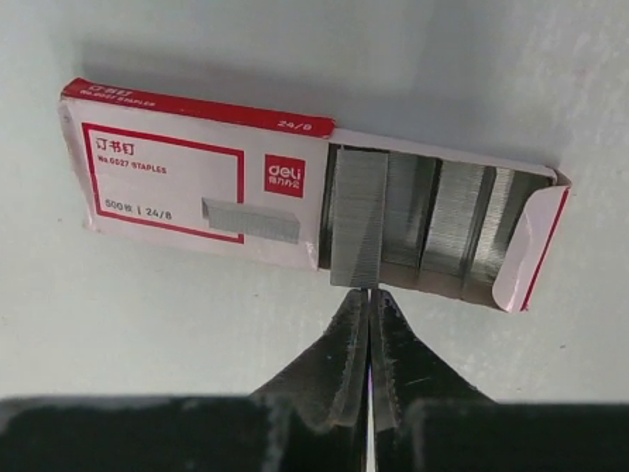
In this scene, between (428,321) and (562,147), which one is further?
(428,321)

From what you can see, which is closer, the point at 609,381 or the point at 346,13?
the point at 346,13

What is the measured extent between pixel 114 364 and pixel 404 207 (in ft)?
0.428

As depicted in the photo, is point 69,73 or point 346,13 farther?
point 69,73

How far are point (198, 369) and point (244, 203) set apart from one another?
83mm

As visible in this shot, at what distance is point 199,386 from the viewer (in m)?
0.204

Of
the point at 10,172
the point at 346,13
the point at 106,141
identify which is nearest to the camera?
the point at 346,13

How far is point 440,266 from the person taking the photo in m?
0.142

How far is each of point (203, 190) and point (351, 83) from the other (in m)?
0.046

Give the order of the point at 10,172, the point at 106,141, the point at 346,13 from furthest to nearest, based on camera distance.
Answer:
the point at 10,172 → the point at 106,141 → the point at 346,13

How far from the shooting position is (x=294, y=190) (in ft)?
0.447

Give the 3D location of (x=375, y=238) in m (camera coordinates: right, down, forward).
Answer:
(0.015, 0.001, 0.137)

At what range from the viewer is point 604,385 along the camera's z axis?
15.5cm

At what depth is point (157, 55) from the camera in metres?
0.140

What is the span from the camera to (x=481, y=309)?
153 millimetres

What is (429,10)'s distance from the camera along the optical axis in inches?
4.60

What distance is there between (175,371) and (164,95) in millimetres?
103

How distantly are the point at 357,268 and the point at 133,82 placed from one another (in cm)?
7.4

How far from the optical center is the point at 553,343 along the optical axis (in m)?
0.152

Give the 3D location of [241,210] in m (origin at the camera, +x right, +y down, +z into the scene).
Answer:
(-0.018, -0.006, 0.143)

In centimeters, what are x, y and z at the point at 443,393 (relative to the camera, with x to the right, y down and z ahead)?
(1.9, 2.3, 7.8)

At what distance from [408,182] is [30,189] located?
0.379ft

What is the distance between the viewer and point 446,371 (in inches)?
3.47
